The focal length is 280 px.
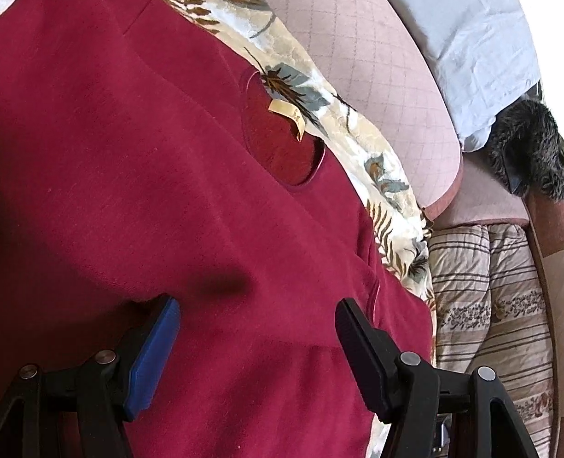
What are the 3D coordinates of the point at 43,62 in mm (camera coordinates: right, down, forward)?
(-99, -73, 73)

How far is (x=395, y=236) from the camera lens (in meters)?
0.426

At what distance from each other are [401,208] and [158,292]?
1.693 feet

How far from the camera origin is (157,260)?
11.2 centimetres

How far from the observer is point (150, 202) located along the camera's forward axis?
111mm

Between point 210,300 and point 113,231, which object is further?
point 210,300

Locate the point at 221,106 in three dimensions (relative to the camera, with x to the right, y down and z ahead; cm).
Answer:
(-4.0, -8.4, 17.8)

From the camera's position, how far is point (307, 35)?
318 mm

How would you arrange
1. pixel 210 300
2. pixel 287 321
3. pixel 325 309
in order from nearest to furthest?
pixel 210 300 < pixel 287 321 < pixel 325 309

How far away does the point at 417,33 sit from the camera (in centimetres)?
39.8

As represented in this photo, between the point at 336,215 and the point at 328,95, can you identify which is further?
the point at 328,95

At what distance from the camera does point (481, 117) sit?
1.767 feet

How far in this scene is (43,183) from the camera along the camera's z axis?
7.5cm

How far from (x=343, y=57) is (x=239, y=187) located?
0.311 meters

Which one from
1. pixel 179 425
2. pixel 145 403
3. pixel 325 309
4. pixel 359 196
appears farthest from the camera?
pixel 359 196

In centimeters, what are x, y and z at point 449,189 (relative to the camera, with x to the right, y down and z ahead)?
(40.0, -9.5, 58.6)

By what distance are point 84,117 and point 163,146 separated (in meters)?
0.040

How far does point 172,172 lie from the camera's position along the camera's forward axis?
0.393 ft

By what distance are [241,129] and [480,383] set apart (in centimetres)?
19.9

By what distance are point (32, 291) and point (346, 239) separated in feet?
0.848

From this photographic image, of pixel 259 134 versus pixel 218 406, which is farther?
pixel 259 134

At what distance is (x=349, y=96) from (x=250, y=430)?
425mm

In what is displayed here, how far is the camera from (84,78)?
8.8 centimetres
